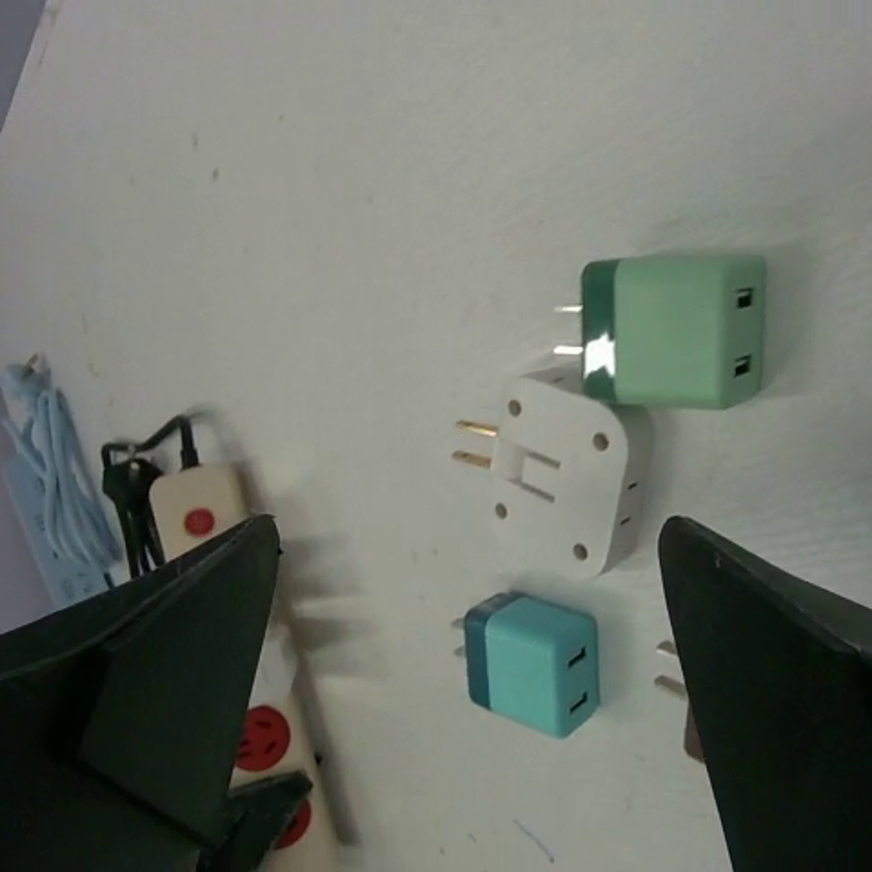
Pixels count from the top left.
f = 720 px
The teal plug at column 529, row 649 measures 0.05 meters across.
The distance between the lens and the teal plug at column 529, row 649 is 0.25 meters.
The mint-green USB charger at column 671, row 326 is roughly 0.05 meters across.
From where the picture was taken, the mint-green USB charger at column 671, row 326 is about 0.19 meters away.
